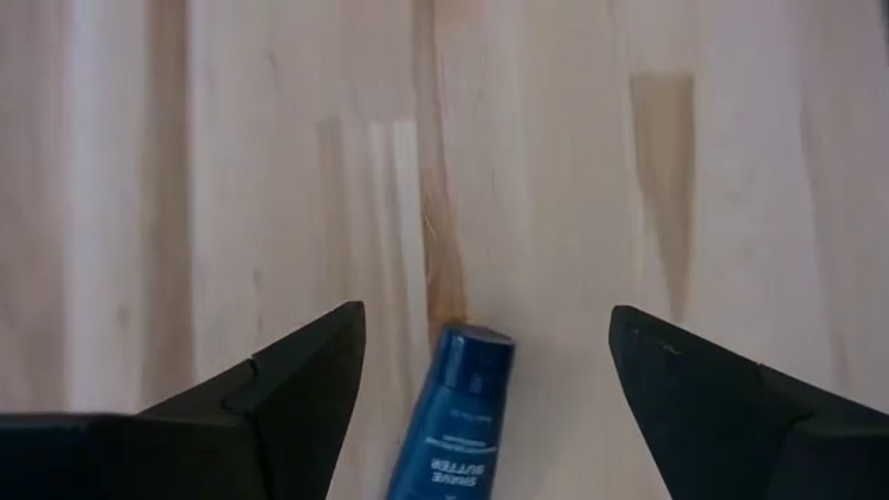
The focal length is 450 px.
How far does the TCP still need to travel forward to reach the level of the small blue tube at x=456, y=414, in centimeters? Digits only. 3.1
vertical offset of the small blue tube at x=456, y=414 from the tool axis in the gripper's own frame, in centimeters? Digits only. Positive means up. -5.0
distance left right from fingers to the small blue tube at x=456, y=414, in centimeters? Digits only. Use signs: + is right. -0.7
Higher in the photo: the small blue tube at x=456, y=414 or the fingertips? the fingertips
